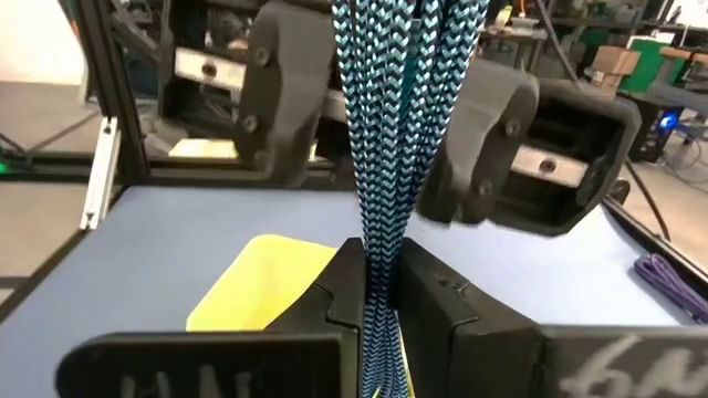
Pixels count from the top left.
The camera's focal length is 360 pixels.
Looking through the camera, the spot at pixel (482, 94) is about 0.122 m away.
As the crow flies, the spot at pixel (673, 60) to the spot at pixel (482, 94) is 3.772 m.
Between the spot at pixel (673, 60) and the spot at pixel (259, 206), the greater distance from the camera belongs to the spot at pixel (673, 60).
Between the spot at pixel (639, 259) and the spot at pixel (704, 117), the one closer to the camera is the spot at pixel (639, 259).
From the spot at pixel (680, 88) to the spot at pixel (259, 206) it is 3.505 m.
